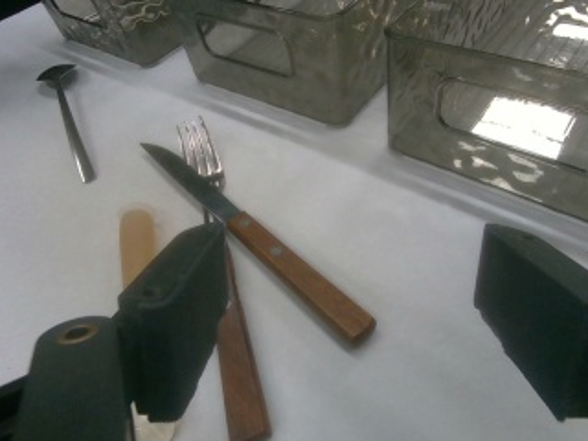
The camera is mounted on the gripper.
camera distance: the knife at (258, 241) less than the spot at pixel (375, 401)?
no

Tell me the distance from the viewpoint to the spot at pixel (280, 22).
9.2in, roughly.

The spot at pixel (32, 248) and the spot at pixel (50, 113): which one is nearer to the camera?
It looks like the spot at pixel (32, 248) is nearer.

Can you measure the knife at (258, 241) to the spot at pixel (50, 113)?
About 9.9in, straight-line.

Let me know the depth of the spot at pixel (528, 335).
Around 3.1in.

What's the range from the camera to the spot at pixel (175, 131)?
Roughly 11.9in.

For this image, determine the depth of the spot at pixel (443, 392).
Roughly 6.3in from the viewpoint.

